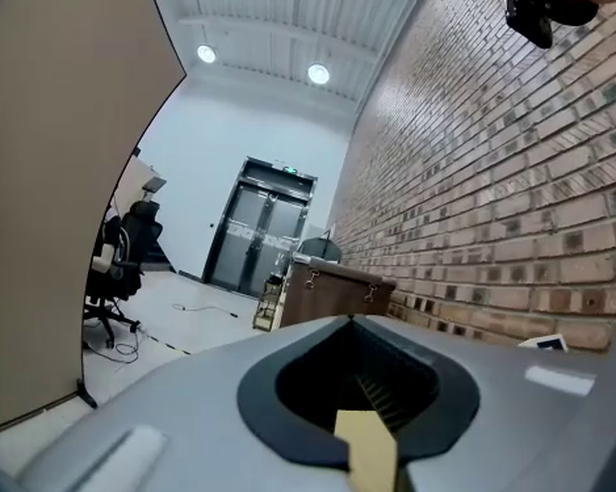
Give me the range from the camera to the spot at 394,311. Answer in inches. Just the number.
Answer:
34.1
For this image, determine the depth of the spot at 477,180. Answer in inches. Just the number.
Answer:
19.5
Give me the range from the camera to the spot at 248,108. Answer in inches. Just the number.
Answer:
188.4
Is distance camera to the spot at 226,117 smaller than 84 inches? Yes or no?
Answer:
no
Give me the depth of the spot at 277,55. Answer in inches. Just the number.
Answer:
157.7
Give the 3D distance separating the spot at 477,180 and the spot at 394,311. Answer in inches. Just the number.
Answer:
26.6
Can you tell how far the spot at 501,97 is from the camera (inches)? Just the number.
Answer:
14.6
